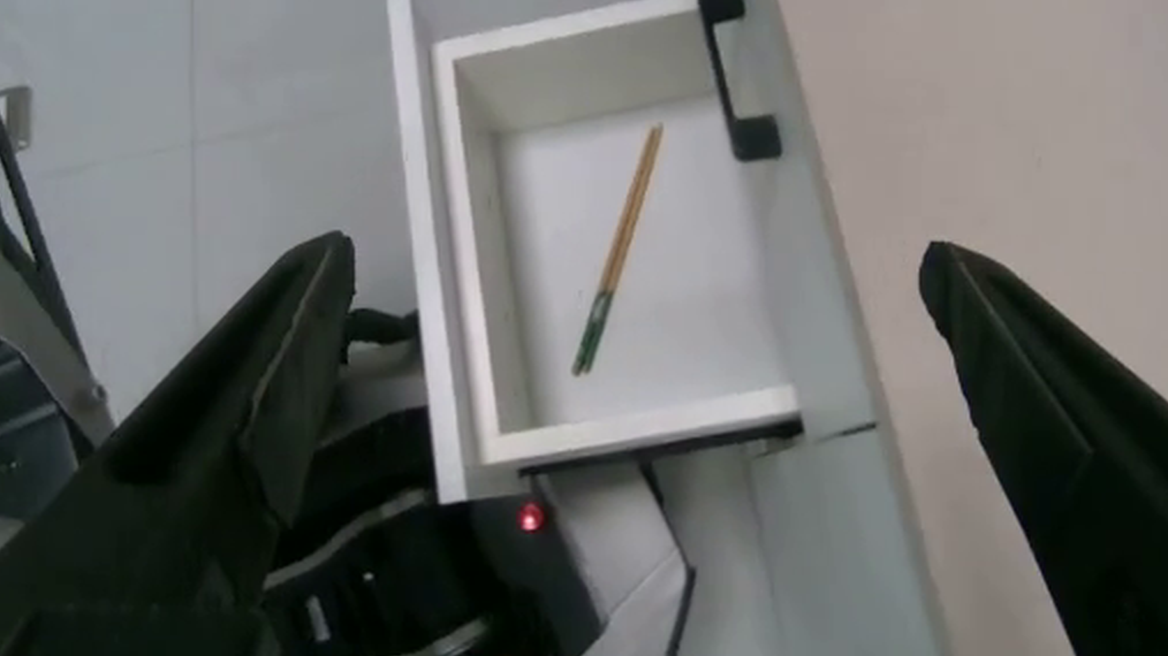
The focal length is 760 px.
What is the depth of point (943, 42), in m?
0.25
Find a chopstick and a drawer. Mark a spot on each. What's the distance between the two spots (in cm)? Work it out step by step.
Chopstick: pixel (653, 139), depth ≈ 70.1 cm
Drawer: pixel (535, 100), depth ≈ 66.4 cm
Offset across the image ≈ 11.0 cm
Depth offset = 70.1 - 66.4 = 3.7 cm
Distance = √(offset across the image² + depth offset²) = √(11.0² + 3.7²) = 11.6 cm
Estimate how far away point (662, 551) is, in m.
0.74
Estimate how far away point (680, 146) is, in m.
0.70
